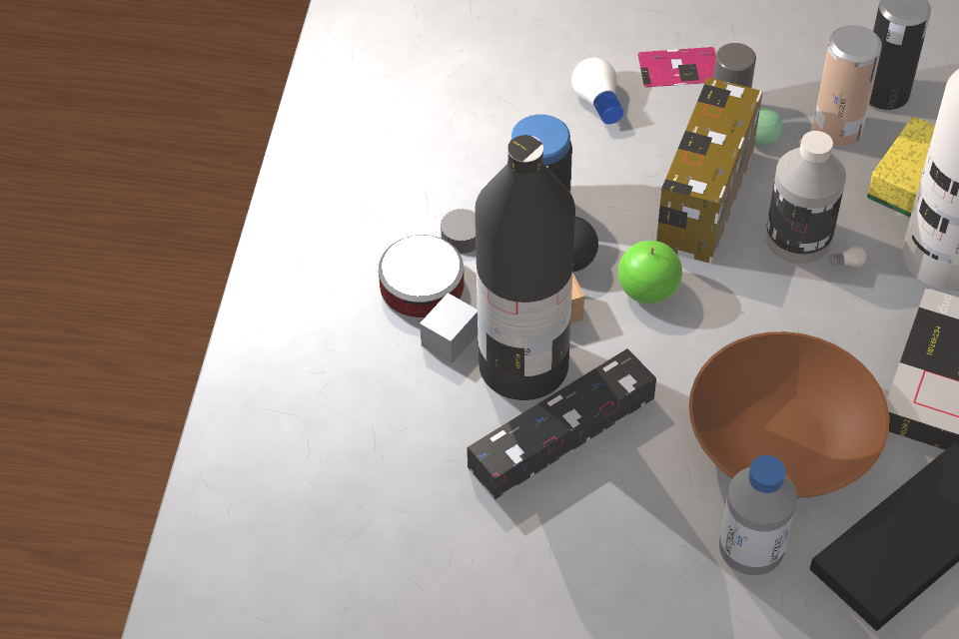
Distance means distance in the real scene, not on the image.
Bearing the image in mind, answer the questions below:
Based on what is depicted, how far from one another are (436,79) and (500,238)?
0.489 m

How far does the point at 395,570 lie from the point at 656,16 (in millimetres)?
763

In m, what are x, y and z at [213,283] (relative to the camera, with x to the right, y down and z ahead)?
(-0.443, -0.061, 3.031)

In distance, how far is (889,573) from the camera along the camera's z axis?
1.611 meters

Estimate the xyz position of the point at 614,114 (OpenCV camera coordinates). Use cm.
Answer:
(14.4, -21.9, 194.1)

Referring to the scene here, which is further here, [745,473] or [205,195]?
[205,195]

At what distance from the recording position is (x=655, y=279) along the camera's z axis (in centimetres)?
177.7

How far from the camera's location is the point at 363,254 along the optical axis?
6.119 feet

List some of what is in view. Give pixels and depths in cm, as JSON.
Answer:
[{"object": "box", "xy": [897, 544], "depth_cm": 162.8}, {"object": "can", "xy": [847, 84], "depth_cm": 186.4}]

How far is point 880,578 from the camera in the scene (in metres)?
1.608

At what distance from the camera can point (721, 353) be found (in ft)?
5.663

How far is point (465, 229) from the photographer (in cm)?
185.6

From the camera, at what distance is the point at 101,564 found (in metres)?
2.713

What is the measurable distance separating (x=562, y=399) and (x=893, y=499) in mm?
315

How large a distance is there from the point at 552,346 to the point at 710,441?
0.561 ft

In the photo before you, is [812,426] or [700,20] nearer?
[812,426]

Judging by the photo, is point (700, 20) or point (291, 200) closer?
point (291, 200)

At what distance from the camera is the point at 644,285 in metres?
1.780
